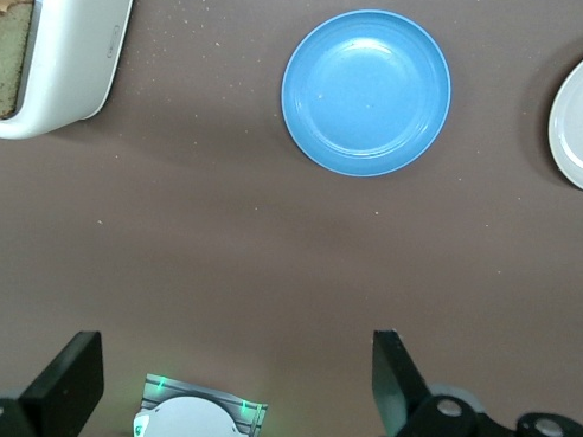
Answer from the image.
From the camera's view, which side of the gripper, left or right, is the same side the white toaster is on?
(A) right (B) left
-> (B)
Where, right or left, would the white toaster be in a left-right mirrored copy of the picture?
(A) left (B) right
-> (B)
